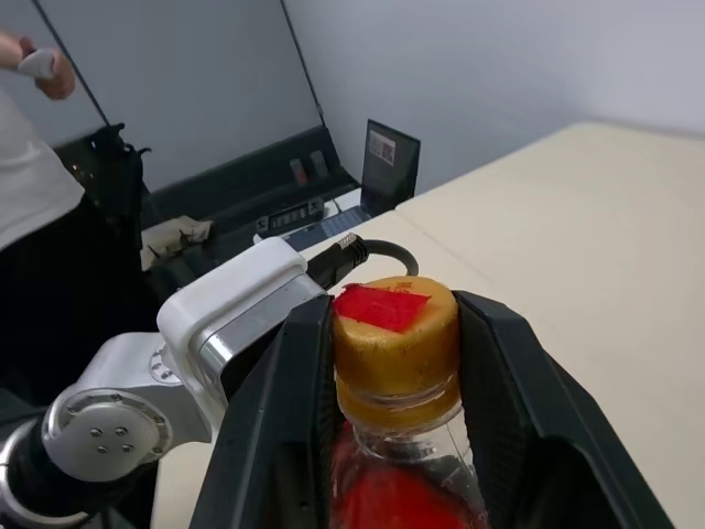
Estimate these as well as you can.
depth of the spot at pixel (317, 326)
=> roughly 3.0 in
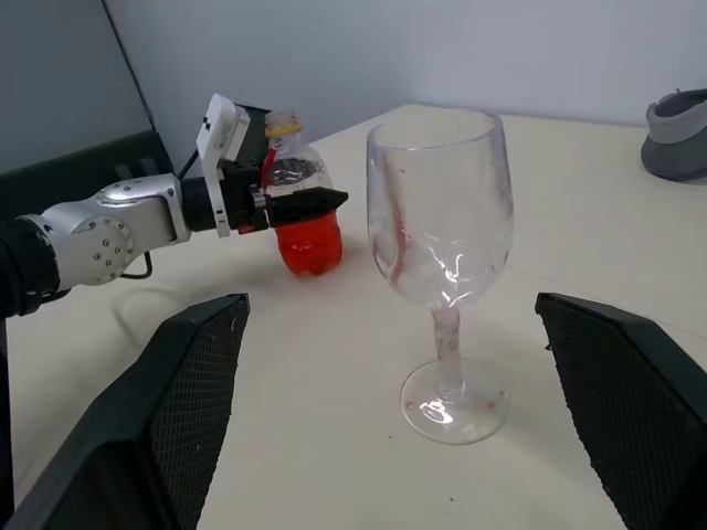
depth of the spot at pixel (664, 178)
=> roughly 18.3 in
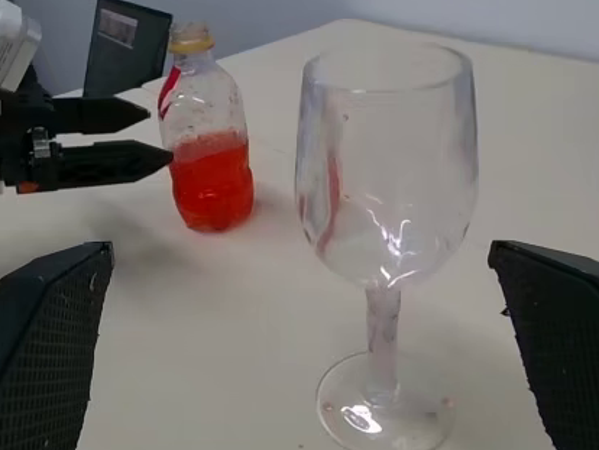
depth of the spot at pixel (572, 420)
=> roughly 3.3 in
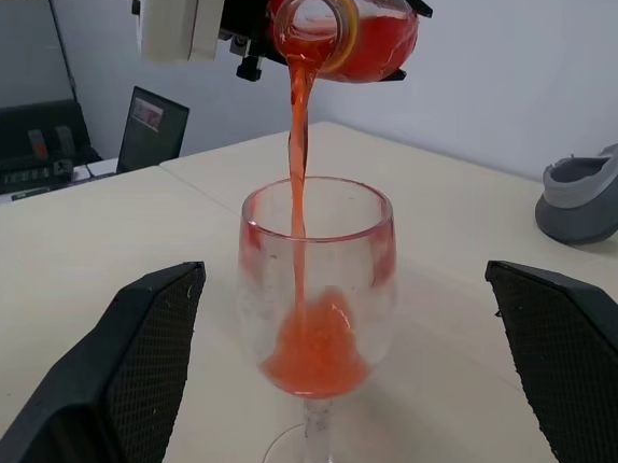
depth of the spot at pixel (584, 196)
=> roughly 18.3 in
